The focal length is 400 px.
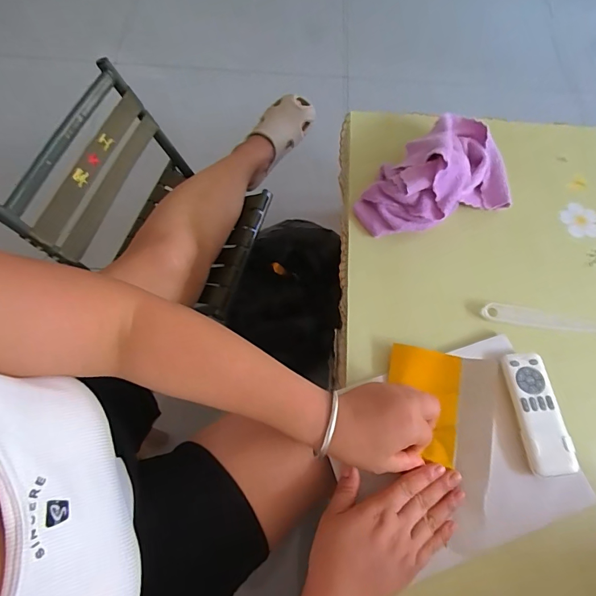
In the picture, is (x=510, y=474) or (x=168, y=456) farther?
(x=168, y=456)

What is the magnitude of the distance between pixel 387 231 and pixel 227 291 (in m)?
0.330

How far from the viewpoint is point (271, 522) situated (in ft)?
1.369

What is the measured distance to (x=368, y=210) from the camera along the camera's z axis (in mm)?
529

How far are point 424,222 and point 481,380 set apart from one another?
0.676 ft

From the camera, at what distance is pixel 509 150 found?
58.8 centimetres

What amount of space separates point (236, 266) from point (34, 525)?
21.57 inches

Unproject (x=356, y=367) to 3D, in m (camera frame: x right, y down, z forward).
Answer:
(0.069, 0.081, 0.467)

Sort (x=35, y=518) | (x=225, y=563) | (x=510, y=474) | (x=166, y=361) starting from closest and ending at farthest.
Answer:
(x=35, y=518), (x=166, y=361), (x=510, y=474), (x=225, y=563)

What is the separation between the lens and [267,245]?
35.53 inches

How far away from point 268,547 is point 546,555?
0.923 feet

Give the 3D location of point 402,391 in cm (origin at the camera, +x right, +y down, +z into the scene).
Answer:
(10.0, 9.0, 38.4)

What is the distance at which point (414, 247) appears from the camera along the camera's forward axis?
521mm

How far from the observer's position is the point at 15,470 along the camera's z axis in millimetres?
253

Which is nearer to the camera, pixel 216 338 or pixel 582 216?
pixel 216 338

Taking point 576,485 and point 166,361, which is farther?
point 576,485

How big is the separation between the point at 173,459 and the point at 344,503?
238 mm

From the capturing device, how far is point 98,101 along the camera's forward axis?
694mm

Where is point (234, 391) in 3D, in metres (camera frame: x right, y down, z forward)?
(-0.058, 0.085, 0.365)

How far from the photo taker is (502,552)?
0.405 meters

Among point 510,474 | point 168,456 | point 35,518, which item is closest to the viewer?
point 35,518

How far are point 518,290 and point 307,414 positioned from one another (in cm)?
32.6

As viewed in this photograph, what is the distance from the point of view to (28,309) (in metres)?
0.270
